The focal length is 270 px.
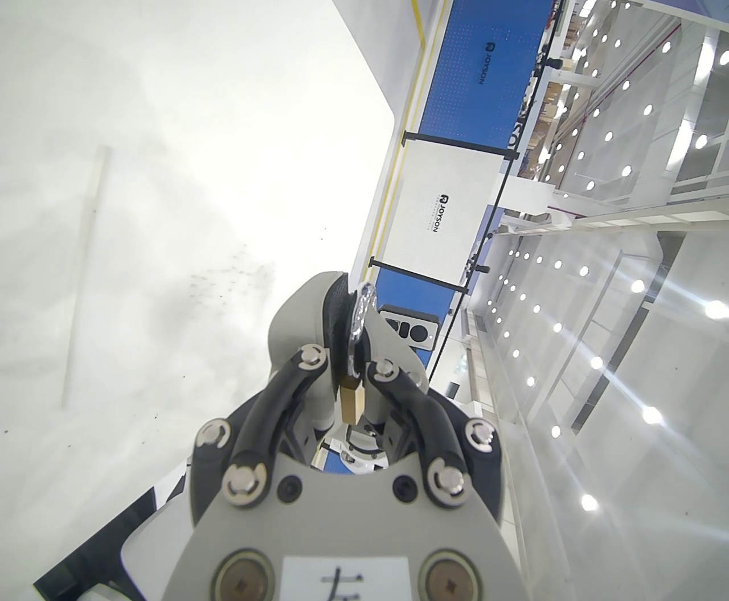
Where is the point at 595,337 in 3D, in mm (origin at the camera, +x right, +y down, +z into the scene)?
(4084, 628, 4465)

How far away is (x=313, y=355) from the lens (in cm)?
8.5

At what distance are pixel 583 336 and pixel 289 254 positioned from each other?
6012 mm

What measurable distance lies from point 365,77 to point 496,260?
7474 millimetres

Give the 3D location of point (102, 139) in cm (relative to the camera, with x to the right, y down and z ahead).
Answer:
(-15.8, -10.0, 15.8)

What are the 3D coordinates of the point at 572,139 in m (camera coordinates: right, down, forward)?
(4.658, -3.460, 5.535)

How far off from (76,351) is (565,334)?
6.514 m

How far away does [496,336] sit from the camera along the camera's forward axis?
22.588ft

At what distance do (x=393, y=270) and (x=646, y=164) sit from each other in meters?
4.397

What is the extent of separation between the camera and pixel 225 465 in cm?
6.7

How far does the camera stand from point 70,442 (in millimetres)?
205

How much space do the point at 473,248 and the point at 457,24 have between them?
2.199 metres

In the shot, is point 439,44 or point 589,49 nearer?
point 439,44

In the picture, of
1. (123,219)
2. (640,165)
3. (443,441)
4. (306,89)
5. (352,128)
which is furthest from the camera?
(640,165)

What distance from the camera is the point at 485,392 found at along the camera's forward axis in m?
6.360

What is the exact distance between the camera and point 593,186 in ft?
15.816

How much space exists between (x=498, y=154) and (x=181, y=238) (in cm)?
317.6

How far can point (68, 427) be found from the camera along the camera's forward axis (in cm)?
20.0

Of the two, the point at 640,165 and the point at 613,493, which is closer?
the point at 613,493

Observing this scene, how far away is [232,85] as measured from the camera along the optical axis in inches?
8.85

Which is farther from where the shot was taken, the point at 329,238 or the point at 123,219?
the point at 329,238

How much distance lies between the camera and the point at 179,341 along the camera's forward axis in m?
0.276

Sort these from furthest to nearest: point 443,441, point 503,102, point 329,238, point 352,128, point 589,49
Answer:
point 589,49 > point 503,102 > point 329,238 > point 352,128 > point 443,441
